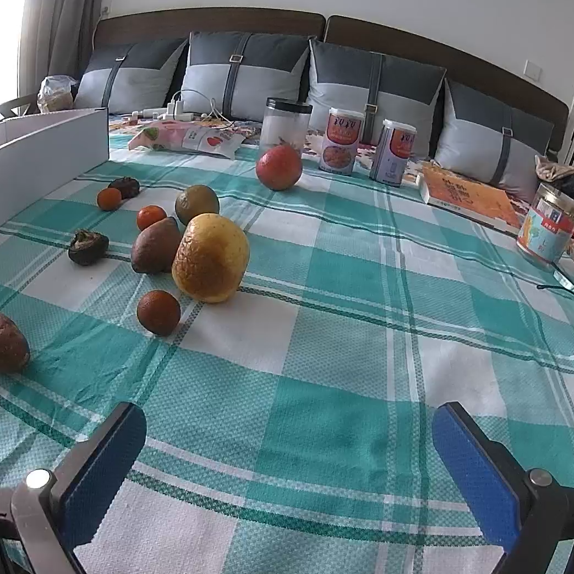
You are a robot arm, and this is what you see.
Q: To be horizontally centred in the wrist-camera photo, does the printed jar located at (551, 228) need to move right or left?
A: left
Q: is the yellow fruit located at (211, 257) narrow enough for a gripper opening of 4 inches?
A: yep
Q: Destination is the yellow fruit located at (211, 257). Moving the printed jar located at (551, 228) there: closer to the camera or farther from the camera?
A: closer
Q: In the wrist camera's frame, what's the left/right, up/down and forward/back translation from the yellow fruit located at (211, 257) to the book located at (469, 195)?
A: right 15.8 inches, up 7.1 inches, forward 13.2 inches
